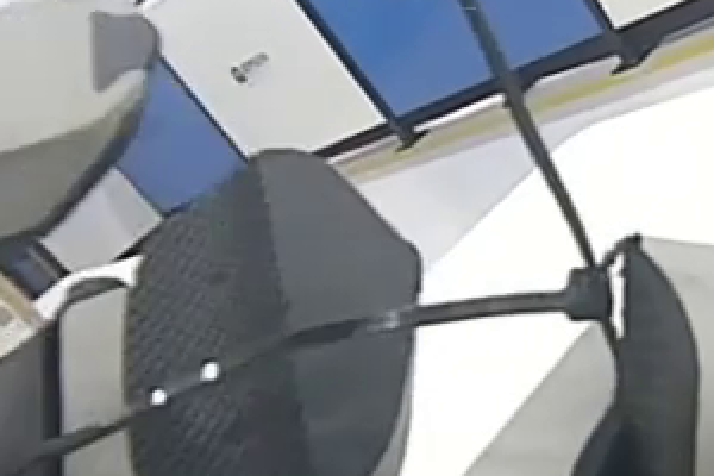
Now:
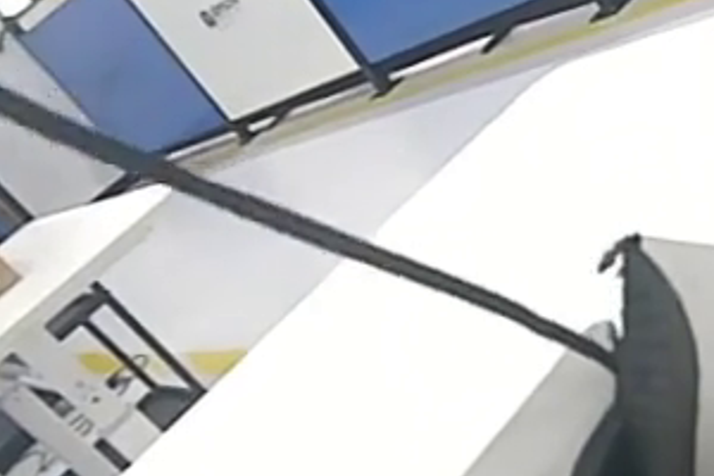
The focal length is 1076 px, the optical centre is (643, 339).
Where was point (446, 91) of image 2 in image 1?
[470, 144]
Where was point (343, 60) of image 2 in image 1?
[370, 114]
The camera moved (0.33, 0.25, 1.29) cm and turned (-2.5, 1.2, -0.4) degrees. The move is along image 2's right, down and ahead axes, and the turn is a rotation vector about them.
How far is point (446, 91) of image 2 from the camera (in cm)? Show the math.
Same point in image 1: (470, 144)
Lens distortion: small
With the camera's turn undone = (470, 144) rotated by (2.5, -1.2, 0.4) degrees = (447, 93)
Parallax in y = 93 - 91 = 2 px, too small to triangulate
Depth by eye ≈ 352.0 cm
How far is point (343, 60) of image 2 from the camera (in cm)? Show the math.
Same point in image 1: (370, 114)
Lens distortion: small
With the camera's turn undone = (370, 114) rotated by (2.5, -1.2, 0.4) degrees = (345, 61)
Parallax in x = 345 - 343 = 2 px, too small to triangulate
Depth by eye ≈ 404.4 cm
